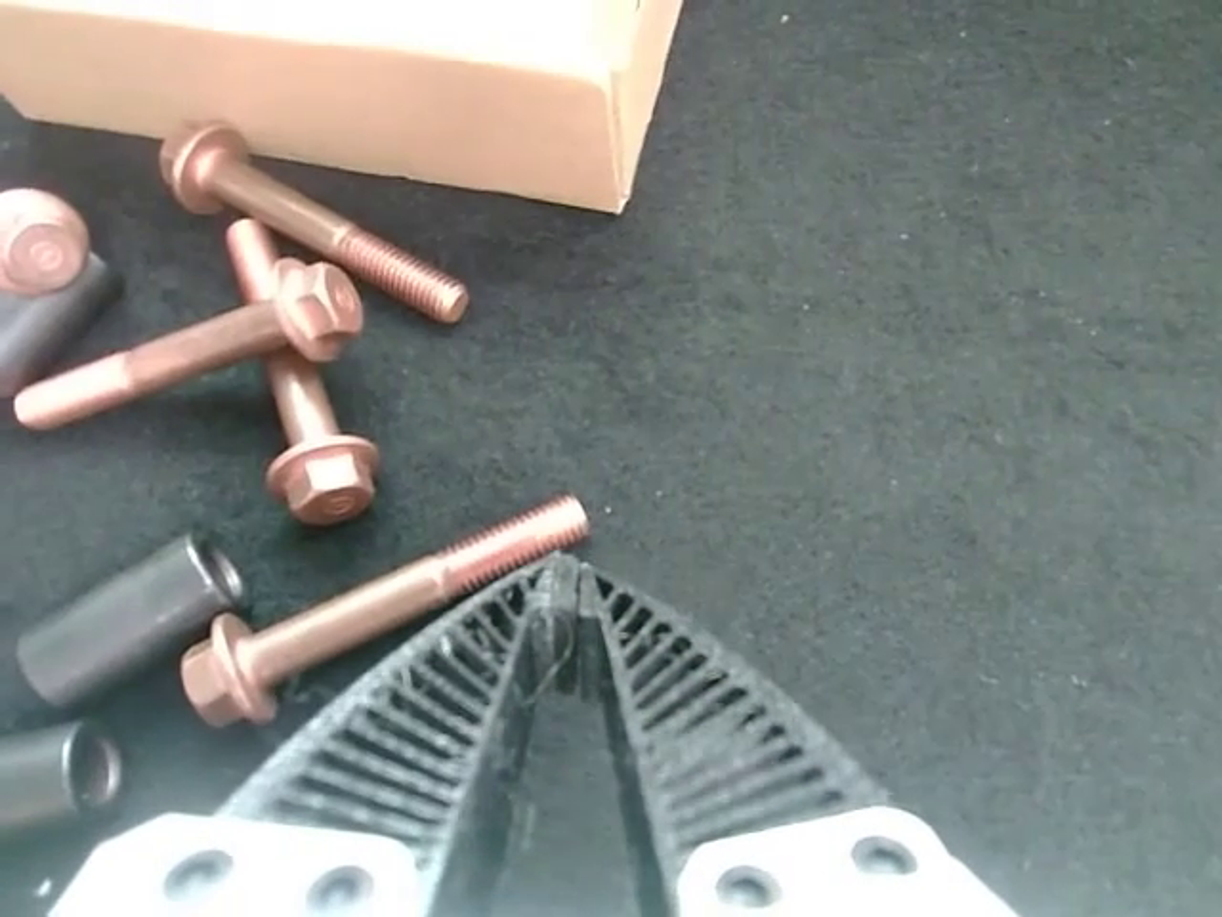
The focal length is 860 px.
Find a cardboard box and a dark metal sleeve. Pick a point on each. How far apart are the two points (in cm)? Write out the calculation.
Cardboard box: pixel (524, 96), depth ≈ 17.3 cm
Dark metal sleeve: pixel (149, 610), depth ≈ 15.8 cm
Offset across the image ≈ 12.0 cm
Depth offset = 17.3 - 15.8 = 1.5 cm
Total distance = sqrt(offset across the image^2 + depth offset^2) = sqrt(12.0^2 + 1.5^2) = 12.1 cm
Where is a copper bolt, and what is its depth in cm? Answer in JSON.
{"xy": [210, 172], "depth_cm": 19.2}
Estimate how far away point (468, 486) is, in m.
0.179
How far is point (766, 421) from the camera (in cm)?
18.0
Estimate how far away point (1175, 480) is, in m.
0.170
